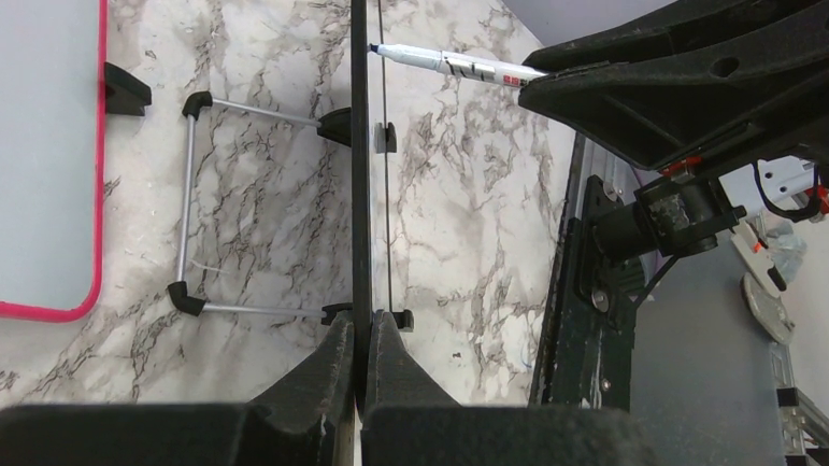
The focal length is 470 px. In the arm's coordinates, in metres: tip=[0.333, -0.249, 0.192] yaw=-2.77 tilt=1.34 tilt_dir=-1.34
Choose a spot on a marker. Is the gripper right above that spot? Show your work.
Marker: pixel (497, 72)
Going straight down, the gripper lands at: (225, 396)
Error right in the picture ≈ 0.058 m
Error up in the picture ≈ 0.127 m
Picture right, in the arm's axes = (cos(yaw), sin(yaw)) = (cos(-2.77), sin(-2.77)) = (-0.932, -0.363)
Picture up, in the arm's axes = (-sin(yaw), cos(yaw)) = (0.363, -0.932)
Move = error right × picture right + error up × picture up = 0.058 × (-0.932, -0.363) + 0.127 × (0.363, -0.932) = (-0.008, -0.139) m
Goal = tip + move = (0.333, -0.249) + (-0.008, -0.139) = (0.325, -0.388) m
Distance to move = √((-0.008)² + (-0.139)²) = 0.139 m
Lined up (within 0.02 m)? 0.139 ≥ 0.02, so no
